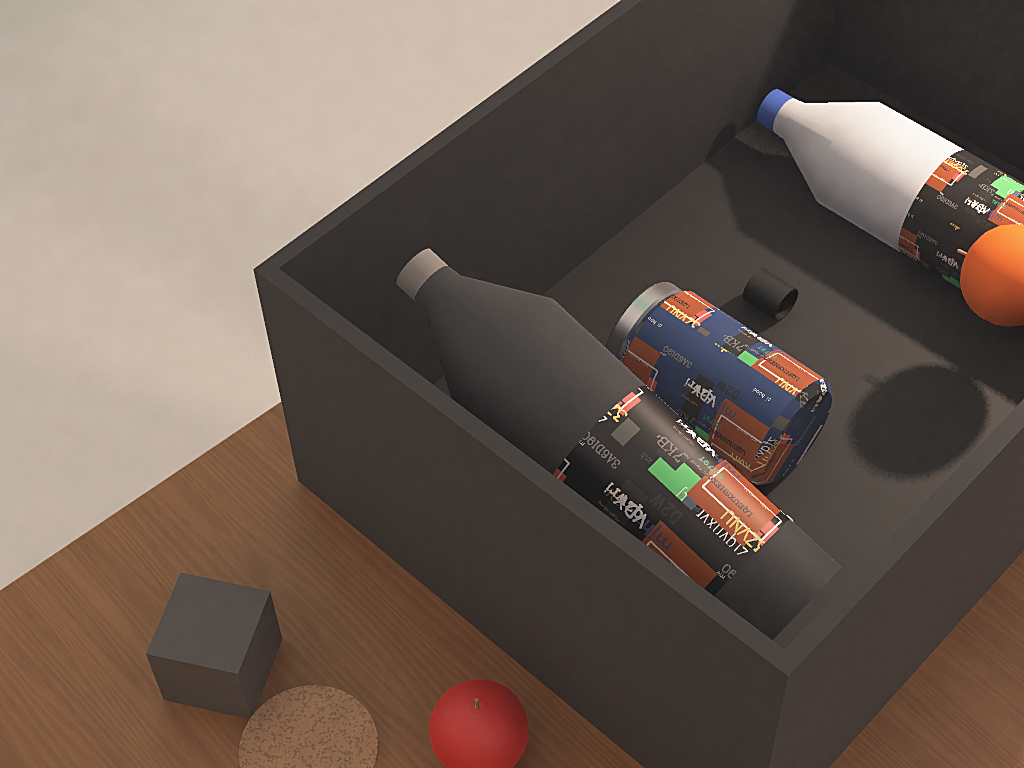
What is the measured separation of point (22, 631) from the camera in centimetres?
112.6

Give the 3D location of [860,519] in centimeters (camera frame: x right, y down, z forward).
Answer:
(23.5, 9.2, 116.1)

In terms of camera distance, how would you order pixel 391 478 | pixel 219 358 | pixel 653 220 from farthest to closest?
1. pixel 219 358
2. pixel 653 220
3. pixel 391 478

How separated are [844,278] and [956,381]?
121 millimetres

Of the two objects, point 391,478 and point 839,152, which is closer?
point 391,478

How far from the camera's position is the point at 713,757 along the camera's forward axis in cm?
97.1

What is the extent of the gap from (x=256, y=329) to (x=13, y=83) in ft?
2.238

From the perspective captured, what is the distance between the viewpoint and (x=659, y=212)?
1.341 m

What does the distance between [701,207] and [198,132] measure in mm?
1494

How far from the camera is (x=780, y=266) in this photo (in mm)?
1303

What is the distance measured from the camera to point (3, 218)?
8.422 feet

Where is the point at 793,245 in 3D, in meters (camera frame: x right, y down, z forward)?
(0.216, -0.106, 1.316)

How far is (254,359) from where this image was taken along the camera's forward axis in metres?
2.387

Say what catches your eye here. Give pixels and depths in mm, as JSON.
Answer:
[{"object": "jar", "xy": [723, 380], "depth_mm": 1136}, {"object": "bottle", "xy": [895, 178], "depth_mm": 1250}]

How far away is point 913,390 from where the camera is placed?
4.027ft

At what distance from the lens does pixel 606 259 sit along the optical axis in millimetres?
1312

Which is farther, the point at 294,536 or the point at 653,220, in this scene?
the point at 653,220

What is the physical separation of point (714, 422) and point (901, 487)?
14.4 centimetres
